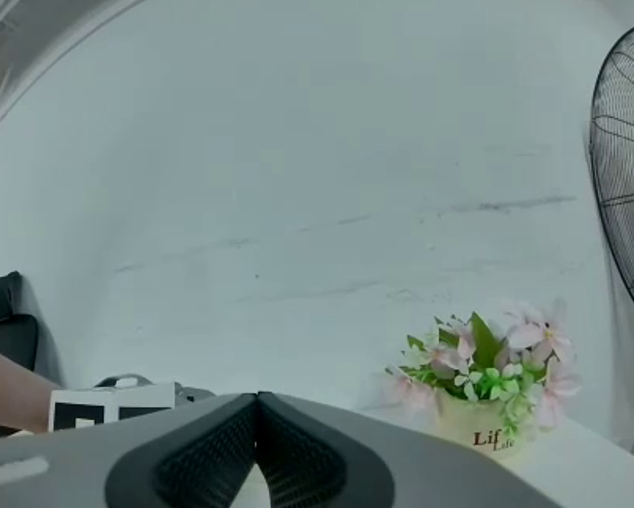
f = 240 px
Prompt: The spot at (364, 331) to the spot at (324, 65), how far? Give it in mm. Tell me briefly.
Response: About 526 mm, straight-line.

Prompt: The spot at (241, 312) to the spot at (323, 117), how far? Give it in mm. Tell me briefly.
Response: About 389 mm, straight-line.

Prompt: The spot at (88, 164) to the spot at (112, 186), how far? Give it in mm. Tell me briefly.
Response: About 142 mm, straight-line.

Prompt: Determine whether the spot at (364, 331) is positioned at a distance of less than 600 mm from the camera. (yes/no)
Response: yes

Prompt: How far from the camera would you say the spot at (241, 312) is? Give it in mm. Answer in a sentence.
Response: I'd say 385 mm.

Prompt: What's the camera depth reading for the spot at (323, 117)? Give it in mm. Answer in a sentence.
Response: I'd estimate 431 mm.

Prompt: Give me the depth of the spot at (88, 164). Give it in mm. Answer in a sentence.
Response: It's roughly 435 mm from the lens.

Prompt: How far is the spot at (112, 186) from where the picture was taken? Give it in mm. Tell me briefly.
Response: Depth: 423 mm.

